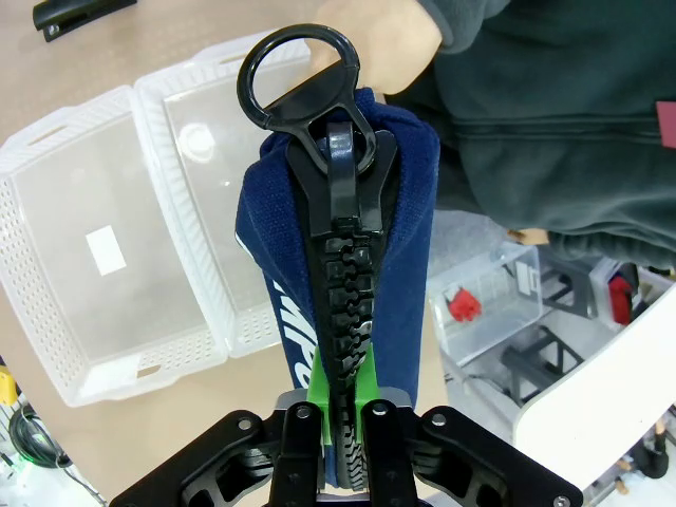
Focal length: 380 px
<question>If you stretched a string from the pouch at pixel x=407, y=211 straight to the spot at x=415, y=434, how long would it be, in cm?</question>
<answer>6.3 cm</answer>
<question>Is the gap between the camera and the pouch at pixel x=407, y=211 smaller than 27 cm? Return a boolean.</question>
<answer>true</answer>
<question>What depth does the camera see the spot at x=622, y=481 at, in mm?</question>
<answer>2134 mm</answer>
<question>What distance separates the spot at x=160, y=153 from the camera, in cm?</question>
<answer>31.5 cm</answer>
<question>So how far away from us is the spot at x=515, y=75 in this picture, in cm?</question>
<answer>33.3 cm</answer>
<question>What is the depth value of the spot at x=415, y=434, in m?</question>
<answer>0.098 m</answer>
